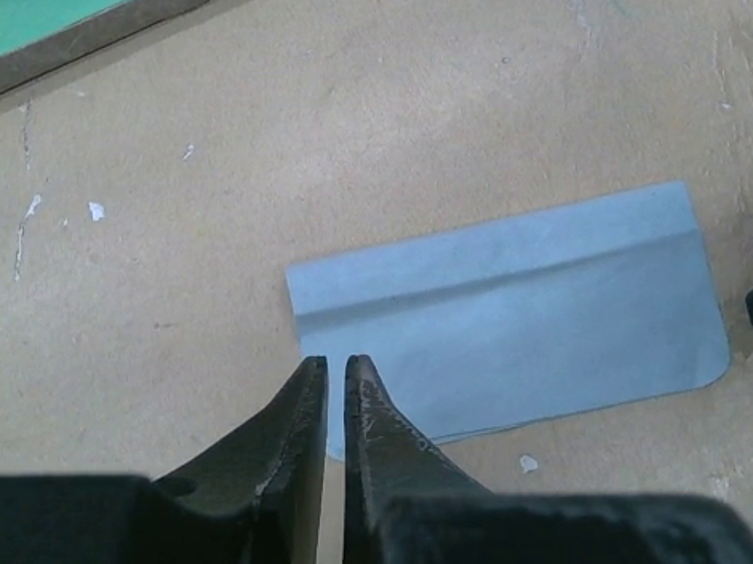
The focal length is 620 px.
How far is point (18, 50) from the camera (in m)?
0.204
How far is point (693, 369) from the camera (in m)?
0.200
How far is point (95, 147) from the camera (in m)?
0.216
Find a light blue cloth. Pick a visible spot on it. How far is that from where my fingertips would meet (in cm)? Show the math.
Where the fingertips would meet: pixel (336, 370), depth: about 14.8 cm
Light blue cloth: pixel (496, 325), depth: about 20.2 cm
Forward = object depth - fingertip depth = 20.2 - 14.8 = 5.4 cm
Right of the fingertips: about 4.9 cm
Down from the fingertips: about -0.6 cm
Straight-line distance = sqrt(forward^2 + right^2 + down^2) = sqrt(5.4^2 + 4.9^2 + (-0.6)^2) = 7.3 cm
